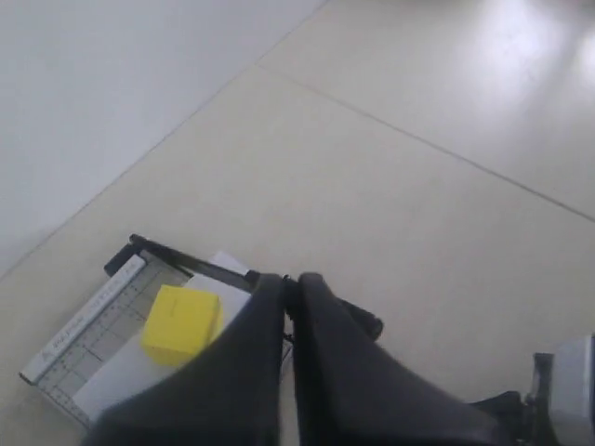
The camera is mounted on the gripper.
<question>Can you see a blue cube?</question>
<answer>No</answer>
